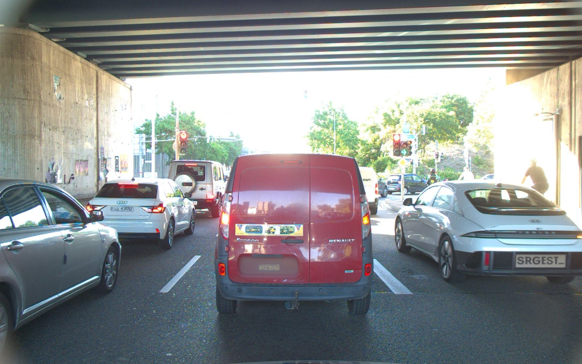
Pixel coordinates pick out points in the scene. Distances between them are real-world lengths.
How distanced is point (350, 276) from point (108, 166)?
14086mm

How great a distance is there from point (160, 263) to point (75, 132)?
7.69 m

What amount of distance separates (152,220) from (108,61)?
9278 mm

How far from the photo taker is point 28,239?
13.9 ft

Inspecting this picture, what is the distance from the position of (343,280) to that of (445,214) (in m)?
3.34

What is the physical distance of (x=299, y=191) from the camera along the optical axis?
510 centimetres

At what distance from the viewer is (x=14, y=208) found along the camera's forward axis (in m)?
4.36

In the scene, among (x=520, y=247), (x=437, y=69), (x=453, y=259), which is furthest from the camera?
(x=437, y=69)

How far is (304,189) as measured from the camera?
5.08 m

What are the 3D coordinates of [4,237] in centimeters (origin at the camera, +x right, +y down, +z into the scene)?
(-231, 44, 389)

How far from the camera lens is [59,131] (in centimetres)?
1350

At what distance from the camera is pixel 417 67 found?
727 inches

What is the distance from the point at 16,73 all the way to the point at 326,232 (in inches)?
409

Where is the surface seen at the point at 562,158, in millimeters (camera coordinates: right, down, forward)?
(8285, -620, 15219)

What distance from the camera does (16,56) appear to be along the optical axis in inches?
473

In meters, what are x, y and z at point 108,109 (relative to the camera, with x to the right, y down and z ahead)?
(-6.62, -2.33, 17.36)

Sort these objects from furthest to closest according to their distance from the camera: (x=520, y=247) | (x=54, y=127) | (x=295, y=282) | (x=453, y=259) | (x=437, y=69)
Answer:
(x=437, y=69) > (x=54, y=127) > (x=453, y=259) > (x=520, y=247) > (x=295, y=282)

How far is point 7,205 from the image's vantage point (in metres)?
4.56

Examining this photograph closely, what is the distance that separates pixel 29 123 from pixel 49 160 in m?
1.16

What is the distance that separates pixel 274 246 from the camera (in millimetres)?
5034

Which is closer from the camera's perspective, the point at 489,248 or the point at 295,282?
the point at 295,282

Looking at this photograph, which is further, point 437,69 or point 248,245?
point 437,69

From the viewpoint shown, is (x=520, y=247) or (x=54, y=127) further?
(x=54, y=127)
